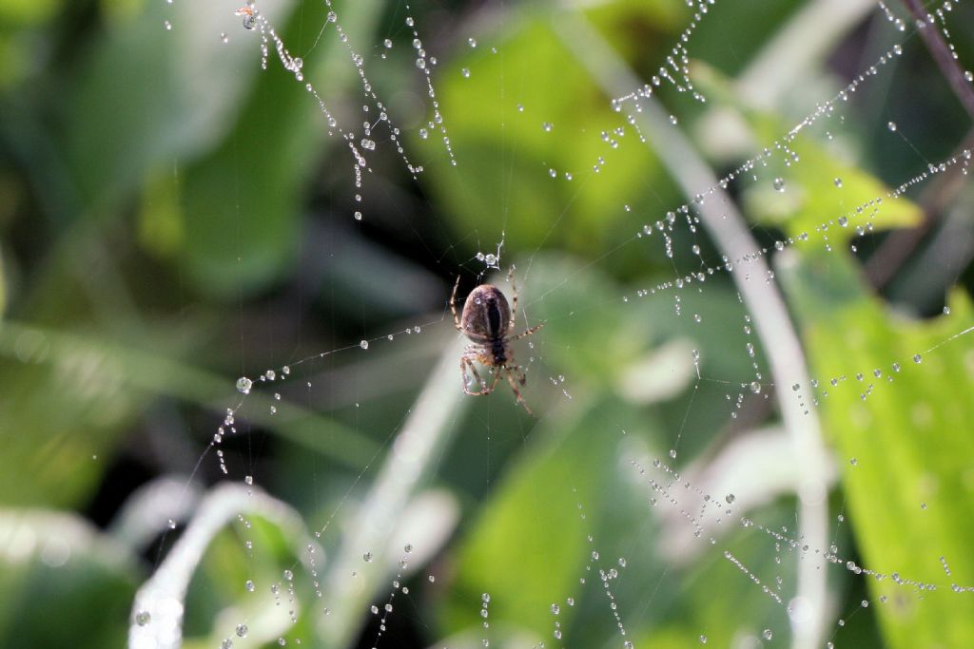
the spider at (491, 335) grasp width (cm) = 0.8
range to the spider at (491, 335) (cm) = 13.1
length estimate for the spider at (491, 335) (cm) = 1.2
